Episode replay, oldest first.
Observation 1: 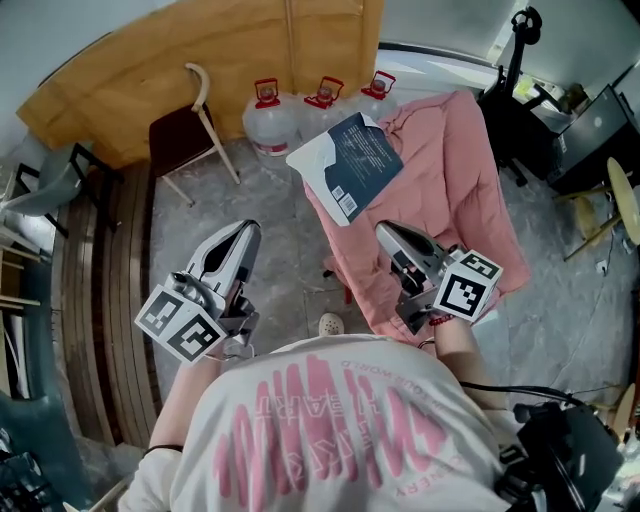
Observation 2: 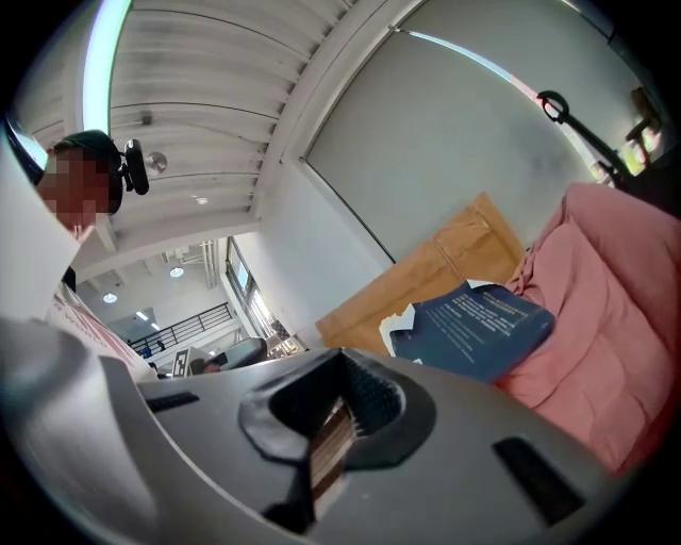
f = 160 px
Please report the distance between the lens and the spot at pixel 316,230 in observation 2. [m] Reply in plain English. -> Depth: 1.49 meters.
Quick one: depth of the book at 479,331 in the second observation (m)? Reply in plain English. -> Somewhere near 0.18 meters.
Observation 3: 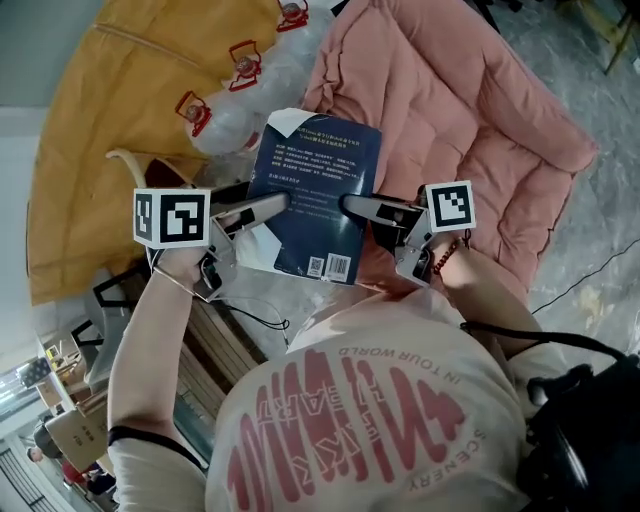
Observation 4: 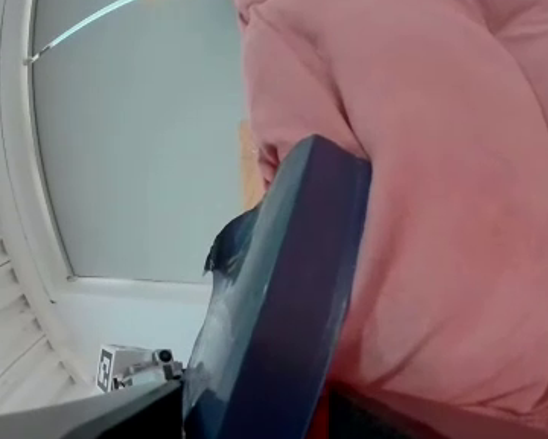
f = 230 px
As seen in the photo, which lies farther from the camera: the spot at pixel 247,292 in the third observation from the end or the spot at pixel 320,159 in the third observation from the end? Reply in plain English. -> The spot at pixel 247,292 in the third observation from the end is more distant.
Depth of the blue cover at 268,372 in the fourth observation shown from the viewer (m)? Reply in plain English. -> Depth: 0.08 meters.
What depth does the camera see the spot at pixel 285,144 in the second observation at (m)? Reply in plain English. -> The spot at pixel 285,144 in the second observation sits about 1.37 meters away.
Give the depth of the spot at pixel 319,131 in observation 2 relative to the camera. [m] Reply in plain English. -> 1.34 meters, roughly.
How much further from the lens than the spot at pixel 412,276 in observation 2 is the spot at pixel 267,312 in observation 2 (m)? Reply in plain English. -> It's 2.68 meters deeper.
